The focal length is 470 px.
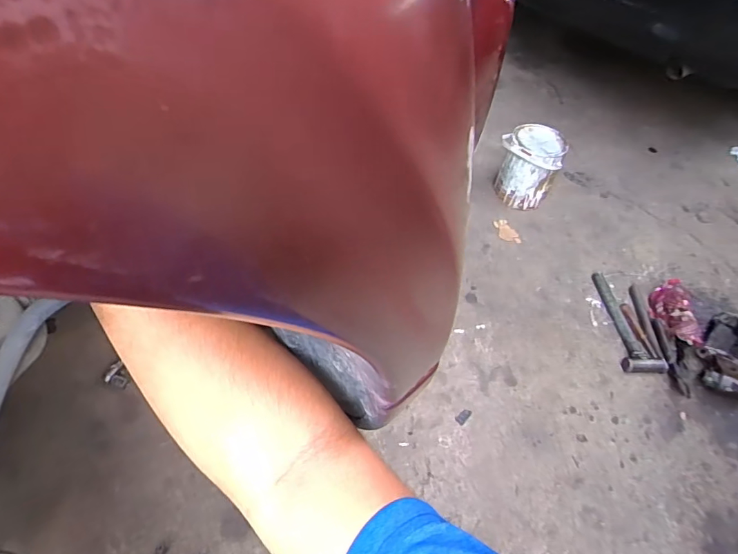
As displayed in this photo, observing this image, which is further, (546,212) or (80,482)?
(546,212)

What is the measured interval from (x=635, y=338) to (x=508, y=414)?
0.373 meters

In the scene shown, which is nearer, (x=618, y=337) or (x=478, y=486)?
(x=478, y=486)

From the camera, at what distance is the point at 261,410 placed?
306 millimetres

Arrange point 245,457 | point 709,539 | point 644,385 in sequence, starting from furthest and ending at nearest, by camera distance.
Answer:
1. point 644,385
2. point 709,539
3. point 245,457

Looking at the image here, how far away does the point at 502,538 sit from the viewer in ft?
2.743

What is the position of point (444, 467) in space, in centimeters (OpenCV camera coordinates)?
(14.6, 36.9, 91.2)

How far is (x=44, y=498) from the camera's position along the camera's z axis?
2.727 feet

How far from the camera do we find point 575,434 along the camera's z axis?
0.959m

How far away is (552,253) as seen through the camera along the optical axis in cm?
126.8

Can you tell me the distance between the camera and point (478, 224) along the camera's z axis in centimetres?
133.1

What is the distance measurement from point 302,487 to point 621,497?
84.0 cm

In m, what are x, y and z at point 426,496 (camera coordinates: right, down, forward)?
(0.107, 0.409, 0.878)

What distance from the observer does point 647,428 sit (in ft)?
3.175

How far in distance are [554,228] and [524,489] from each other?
728 mm

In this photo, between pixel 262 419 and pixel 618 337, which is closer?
pixel 262 419

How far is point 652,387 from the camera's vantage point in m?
1.020

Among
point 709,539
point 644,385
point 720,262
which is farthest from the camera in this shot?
point 720,262

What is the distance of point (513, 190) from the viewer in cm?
137.7

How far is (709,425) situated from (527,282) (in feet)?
1.567

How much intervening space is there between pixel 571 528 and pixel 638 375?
0.380 m

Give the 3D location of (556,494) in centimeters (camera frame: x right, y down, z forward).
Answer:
(35.3, 40.8, 88.3)

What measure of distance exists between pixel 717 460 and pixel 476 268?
638 mm
